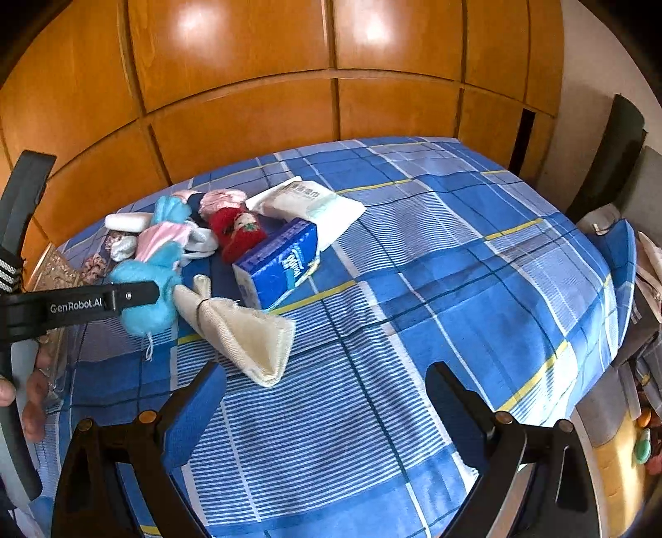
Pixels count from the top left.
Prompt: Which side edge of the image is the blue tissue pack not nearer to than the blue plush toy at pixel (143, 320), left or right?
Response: Left

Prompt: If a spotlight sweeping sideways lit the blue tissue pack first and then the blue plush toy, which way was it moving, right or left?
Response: Left

